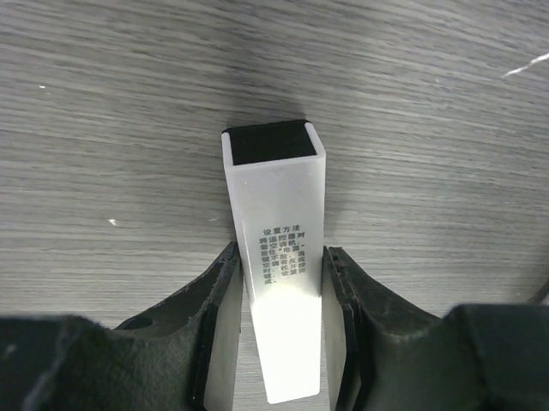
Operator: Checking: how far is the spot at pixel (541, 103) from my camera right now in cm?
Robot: About 12.9 cm.
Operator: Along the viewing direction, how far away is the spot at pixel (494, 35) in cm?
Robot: About 11.2 cm.
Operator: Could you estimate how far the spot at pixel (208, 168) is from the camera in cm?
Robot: About 13.1 cm.
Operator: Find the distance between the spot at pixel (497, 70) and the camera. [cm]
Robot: About 11.9 cm.
